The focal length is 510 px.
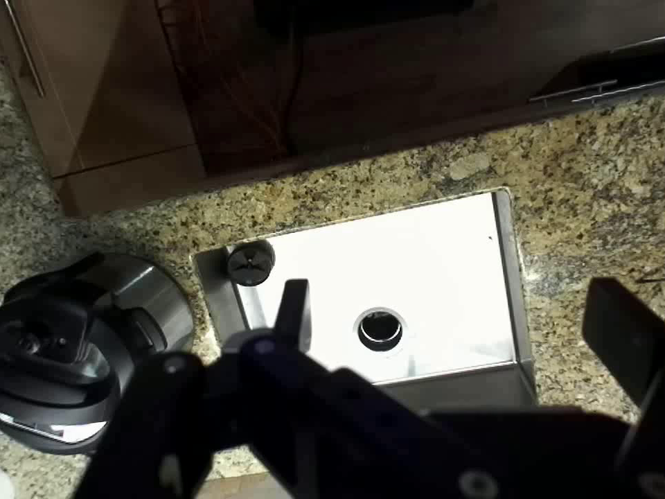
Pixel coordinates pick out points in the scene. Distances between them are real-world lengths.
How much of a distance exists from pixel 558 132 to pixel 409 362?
0.536m

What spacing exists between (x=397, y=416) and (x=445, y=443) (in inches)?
0.46

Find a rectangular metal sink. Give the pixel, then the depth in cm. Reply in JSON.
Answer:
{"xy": [422, 263], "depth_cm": 97.6}

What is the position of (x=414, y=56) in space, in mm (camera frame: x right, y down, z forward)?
(239, -560, 1466)

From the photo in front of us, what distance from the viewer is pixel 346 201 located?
0.785 metres

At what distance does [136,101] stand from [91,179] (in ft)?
1.076

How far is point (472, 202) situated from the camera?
92.0 centimetres

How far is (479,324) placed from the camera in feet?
3.260

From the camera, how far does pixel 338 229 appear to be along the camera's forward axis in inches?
38.44

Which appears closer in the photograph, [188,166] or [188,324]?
[188,324]

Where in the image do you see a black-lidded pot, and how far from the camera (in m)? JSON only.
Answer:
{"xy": [79, 347], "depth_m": 0.624}

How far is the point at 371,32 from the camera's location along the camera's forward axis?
146.3 cm

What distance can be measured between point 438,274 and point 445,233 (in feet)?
0.269

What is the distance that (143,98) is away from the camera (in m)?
1.277

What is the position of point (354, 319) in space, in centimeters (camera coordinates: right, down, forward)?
(4.5, 14.1, 102.6)

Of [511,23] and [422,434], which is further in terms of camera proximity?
[511,23]

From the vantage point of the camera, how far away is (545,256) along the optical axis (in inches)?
30.53

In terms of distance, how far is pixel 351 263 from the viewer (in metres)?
0.993

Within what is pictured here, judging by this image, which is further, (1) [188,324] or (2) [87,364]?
(1) [188,324]
